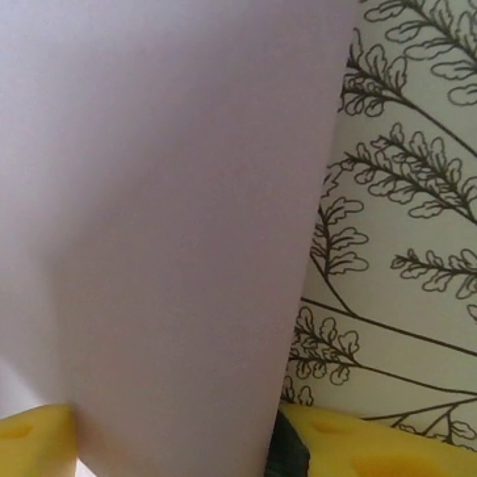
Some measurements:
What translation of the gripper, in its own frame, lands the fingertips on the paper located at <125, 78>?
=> The paper located at <125, 78> is 7 mm left, 60 mm up and 7 mm forward.
